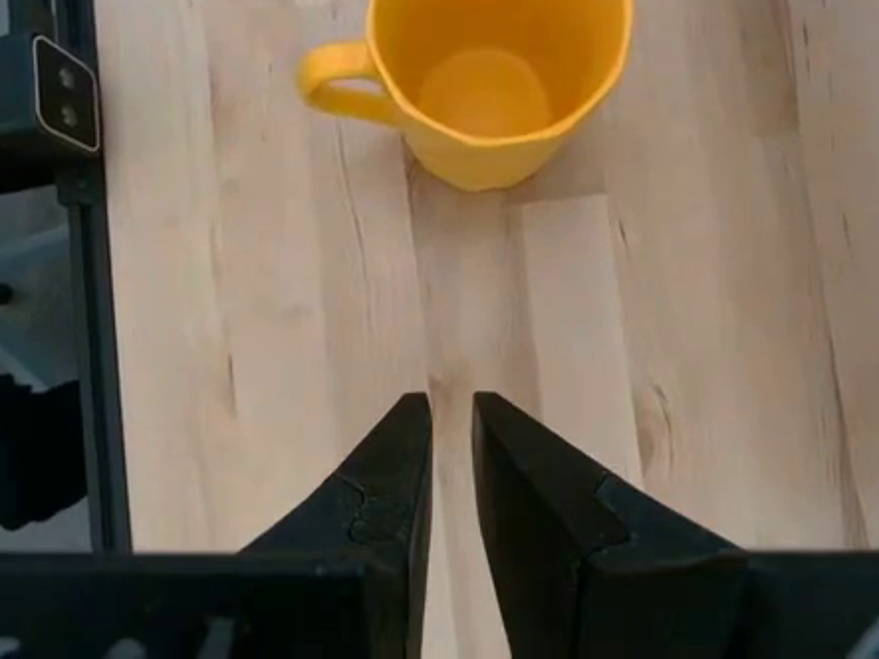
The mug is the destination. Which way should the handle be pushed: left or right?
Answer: right
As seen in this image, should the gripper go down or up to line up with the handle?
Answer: up
